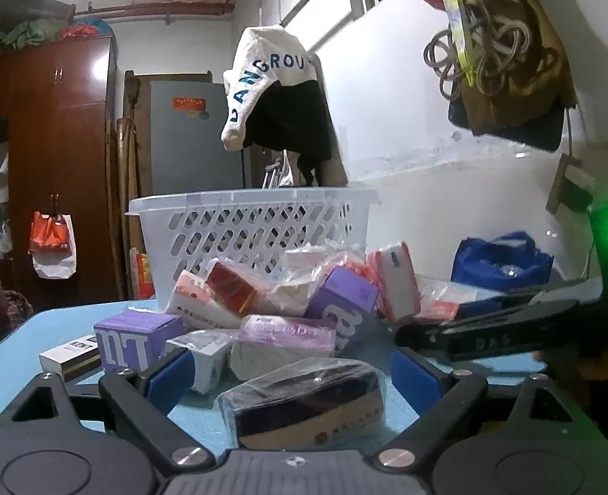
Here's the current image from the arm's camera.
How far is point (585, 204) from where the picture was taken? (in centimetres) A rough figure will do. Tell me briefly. Looks like 53 cm.
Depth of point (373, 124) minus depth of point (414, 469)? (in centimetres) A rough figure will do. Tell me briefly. Approximately 117 cm.
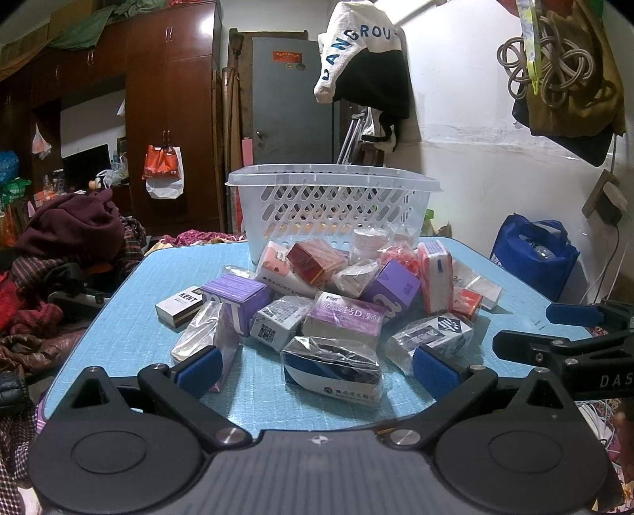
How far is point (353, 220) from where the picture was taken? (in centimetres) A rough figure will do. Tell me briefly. Looks like 37 cm.
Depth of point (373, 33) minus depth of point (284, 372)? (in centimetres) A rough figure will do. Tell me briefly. Approximately 85 cm.
